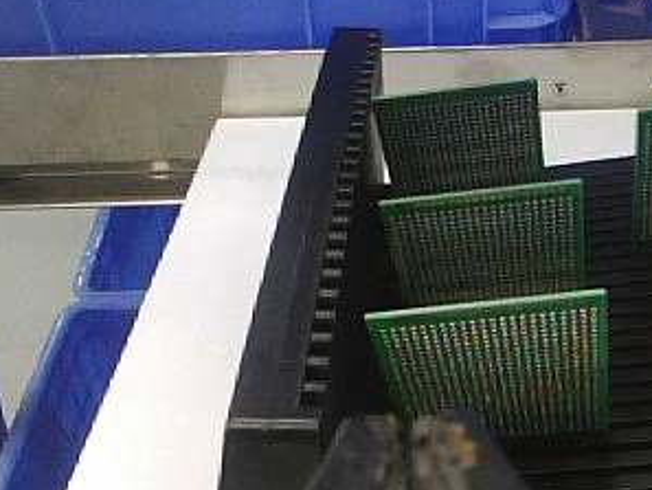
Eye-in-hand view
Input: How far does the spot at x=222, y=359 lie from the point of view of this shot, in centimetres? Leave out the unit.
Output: 41.1
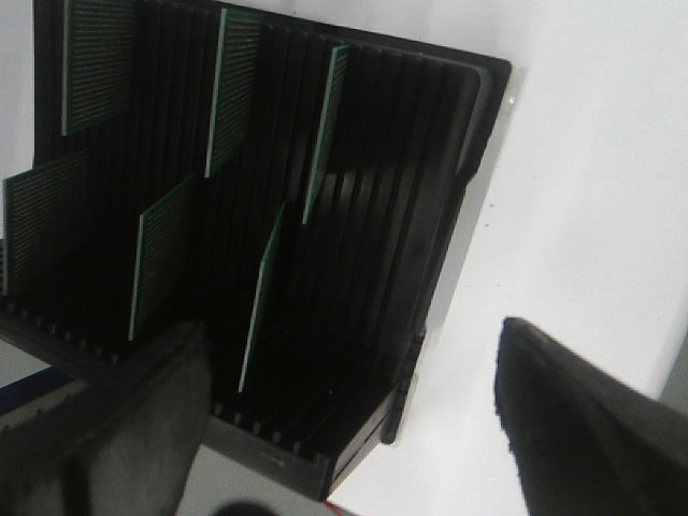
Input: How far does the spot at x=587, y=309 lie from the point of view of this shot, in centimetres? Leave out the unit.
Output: 25.6
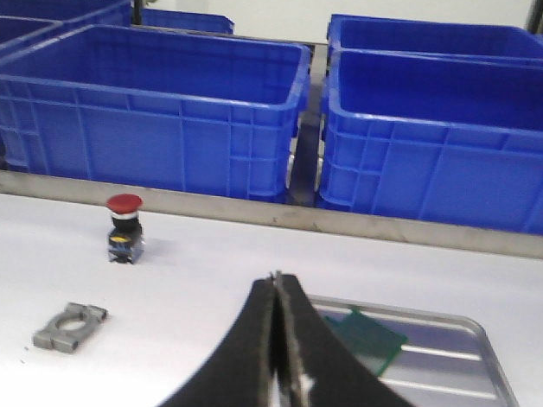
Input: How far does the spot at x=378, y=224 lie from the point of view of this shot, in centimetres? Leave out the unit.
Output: 59.0
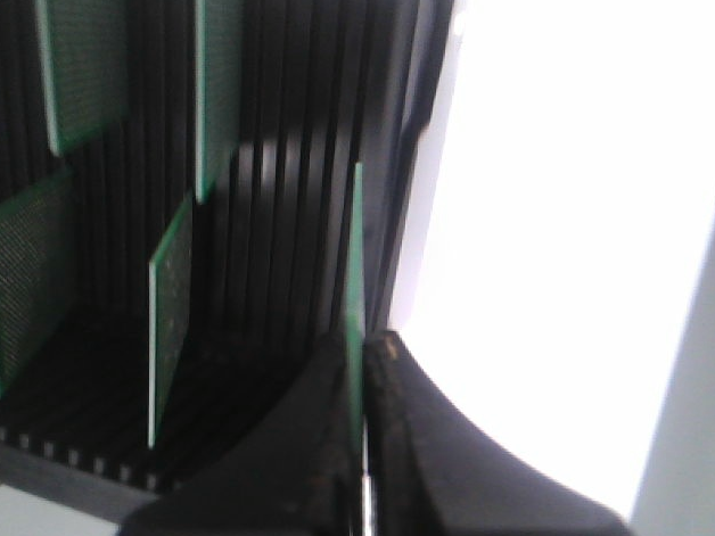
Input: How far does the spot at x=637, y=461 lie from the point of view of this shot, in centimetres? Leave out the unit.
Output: 23.2
